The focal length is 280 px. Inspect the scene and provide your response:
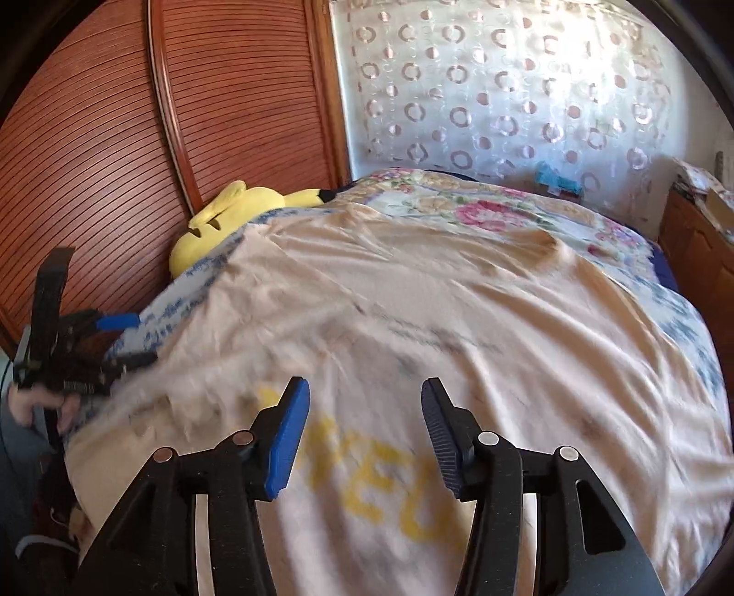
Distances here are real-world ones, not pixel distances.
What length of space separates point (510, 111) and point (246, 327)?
1.90m

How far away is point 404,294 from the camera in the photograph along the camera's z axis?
238 millimetres

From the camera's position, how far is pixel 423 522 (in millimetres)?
113

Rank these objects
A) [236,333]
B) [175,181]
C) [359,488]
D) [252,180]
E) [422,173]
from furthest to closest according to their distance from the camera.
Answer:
[422,173] > [252,180] > [175,181] > [236,333] > [359,488]

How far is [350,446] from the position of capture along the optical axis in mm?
150

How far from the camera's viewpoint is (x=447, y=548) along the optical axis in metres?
0.10

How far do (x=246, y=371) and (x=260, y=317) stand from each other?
56 mm

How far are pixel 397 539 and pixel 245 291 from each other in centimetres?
24.8

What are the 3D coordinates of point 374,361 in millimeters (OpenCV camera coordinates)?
(6, 33, 193)

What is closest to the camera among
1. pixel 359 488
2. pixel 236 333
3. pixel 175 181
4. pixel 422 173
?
pixel 359 488

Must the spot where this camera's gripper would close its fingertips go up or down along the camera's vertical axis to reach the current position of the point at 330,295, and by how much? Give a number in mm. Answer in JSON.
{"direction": "up", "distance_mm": 52}

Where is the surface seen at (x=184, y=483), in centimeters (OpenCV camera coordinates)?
(-5.1, 4.8, 5.7)

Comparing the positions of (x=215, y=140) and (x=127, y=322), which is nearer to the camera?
(x=127, y=322)

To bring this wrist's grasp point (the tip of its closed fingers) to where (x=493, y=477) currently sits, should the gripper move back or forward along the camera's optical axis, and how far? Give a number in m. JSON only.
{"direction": "back", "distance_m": 0.073}

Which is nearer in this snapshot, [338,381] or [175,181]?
[338,381]

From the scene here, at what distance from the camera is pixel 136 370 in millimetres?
197

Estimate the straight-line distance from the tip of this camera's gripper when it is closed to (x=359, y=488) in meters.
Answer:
0.06

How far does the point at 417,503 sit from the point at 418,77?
2.07 m

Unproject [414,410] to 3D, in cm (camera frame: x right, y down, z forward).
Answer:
(2.9, 5.8, 16.3)

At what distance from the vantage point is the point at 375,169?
6.567 ft

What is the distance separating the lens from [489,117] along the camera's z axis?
4.388ft

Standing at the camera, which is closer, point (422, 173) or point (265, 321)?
point (265, 321)

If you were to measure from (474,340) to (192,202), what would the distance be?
32.15 inches

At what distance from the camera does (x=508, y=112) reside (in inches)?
49.24

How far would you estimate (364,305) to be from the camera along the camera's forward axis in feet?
0.76

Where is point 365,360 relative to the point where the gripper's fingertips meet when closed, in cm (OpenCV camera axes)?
(-0.1, -0.4, 6.5)

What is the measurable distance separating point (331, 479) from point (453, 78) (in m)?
2.00
